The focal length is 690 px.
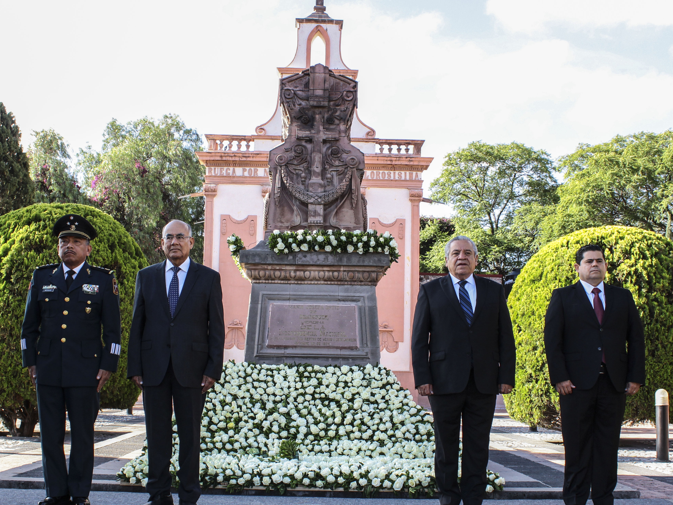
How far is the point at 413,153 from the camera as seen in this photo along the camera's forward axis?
24980mm

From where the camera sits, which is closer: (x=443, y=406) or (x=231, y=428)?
(x=443, y=406)

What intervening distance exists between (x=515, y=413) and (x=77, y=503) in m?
8.99

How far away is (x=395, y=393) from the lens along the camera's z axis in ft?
24.6

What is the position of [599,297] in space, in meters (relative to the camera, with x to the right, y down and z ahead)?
(1.79, 0.30, 4.65)

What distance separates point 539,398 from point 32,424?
861 cm

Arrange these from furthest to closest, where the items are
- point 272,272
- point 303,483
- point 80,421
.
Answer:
point 272,272 → point 303,483 → point 80,421

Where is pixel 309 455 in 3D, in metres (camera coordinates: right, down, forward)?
(-0.25, 1.86, 6.23)

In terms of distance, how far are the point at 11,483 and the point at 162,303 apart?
211 cm

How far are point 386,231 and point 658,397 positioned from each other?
15.0m

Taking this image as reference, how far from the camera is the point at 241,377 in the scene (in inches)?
305

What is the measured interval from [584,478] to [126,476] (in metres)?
3.42

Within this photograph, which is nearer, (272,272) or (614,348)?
(614,348)

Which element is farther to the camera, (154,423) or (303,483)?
(303,483)

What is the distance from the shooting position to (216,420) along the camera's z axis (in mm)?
6862

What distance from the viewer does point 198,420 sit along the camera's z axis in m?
4.63

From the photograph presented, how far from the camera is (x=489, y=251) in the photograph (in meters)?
36.8

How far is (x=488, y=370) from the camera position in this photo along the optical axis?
459 centimetres

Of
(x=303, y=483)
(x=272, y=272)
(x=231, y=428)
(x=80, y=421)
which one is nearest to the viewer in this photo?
(x=80, y=421)

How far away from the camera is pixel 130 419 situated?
16.7 meters

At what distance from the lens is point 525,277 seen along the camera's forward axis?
12249mm

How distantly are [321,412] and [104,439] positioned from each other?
5417mm

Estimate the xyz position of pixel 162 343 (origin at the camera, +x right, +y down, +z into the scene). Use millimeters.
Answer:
(-1157, 607, 4577)
